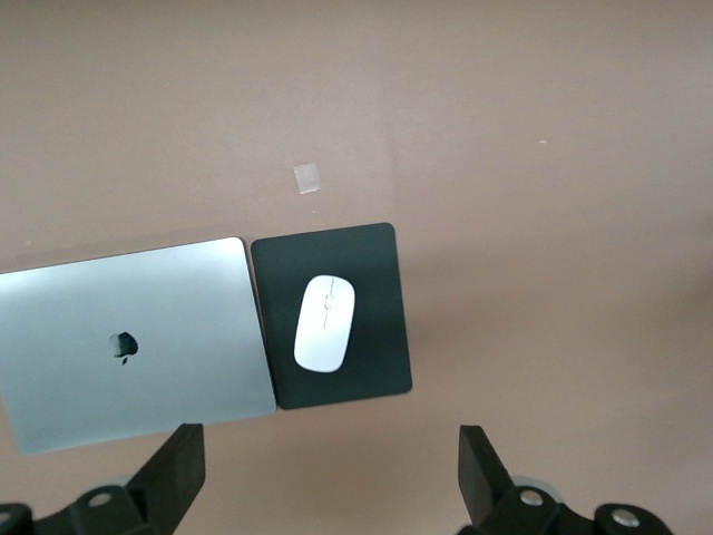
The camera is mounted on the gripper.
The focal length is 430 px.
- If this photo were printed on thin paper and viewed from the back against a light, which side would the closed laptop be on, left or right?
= right
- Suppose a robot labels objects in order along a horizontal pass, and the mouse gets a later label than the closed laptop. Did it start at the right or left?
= left
